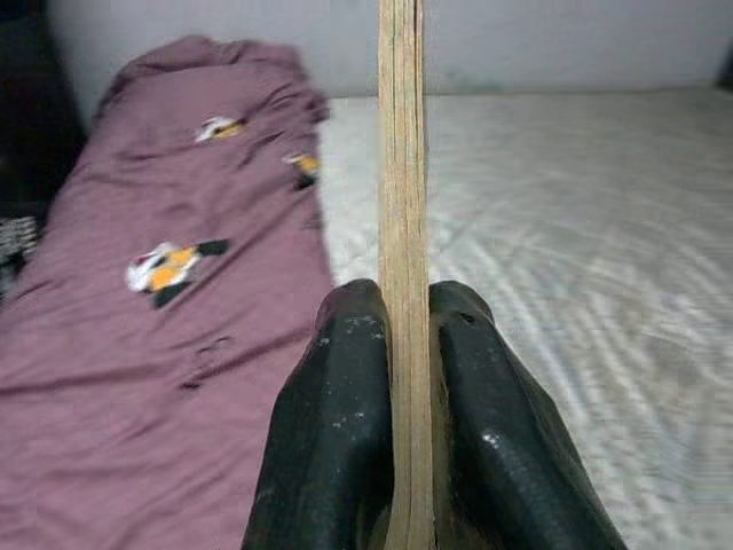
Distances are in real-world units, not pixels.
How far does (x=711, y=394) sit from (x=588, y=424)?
0.516 ft

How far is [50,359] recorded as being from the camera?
19.74 inches

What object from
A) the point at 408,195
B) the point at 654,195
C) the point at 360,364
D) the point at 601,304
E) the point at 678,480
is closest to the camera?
the point at 360,364

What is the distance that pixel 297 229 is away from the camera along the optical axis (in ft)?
2.295

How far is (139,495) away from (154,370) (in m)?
0.133

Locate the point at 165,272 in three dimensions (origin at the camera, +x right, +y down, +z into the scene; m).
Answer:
(-0.271, -0.001, 0.619)

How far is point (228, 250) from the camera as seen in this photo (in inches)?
25.56

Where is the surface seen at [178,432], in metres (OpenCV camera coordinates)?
(-0.179, 0.149, 0.434)

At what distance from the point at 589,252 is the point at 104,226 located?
73.6 centimetres

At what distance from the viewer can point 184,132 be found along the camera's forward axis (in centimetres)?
92.2

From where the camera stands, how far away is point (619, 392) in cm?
50.9

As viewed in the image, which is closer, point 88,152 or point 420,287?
point 420,287

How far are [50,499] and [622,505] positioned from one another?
489 millimetres

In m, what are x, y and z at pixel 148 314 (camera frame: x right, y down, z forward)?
(-0.268, 0.050, 0.563)

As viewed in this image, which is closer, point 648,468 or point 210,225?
point 648,468

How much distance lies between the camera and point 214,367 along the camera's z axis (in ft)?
1.591

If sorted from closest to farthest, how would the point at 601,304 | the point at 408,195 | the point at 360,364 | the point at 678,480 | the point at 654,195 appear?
the point at 360,364 < the point at 408,195 < the point at 678,480 < the point at 601,304 < the point at 654,195

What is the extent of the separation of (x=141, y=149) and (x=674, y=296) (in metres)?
0.911

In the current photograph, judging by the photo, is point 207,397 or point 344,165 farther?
point 344,165

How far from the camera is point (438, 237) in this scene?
731 mm

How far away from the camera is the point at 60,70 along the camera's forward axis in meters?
1.063

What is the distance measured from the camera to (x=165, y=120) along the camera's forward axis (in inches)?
36.51

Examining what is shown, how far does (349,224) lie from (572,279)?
34.5 cm
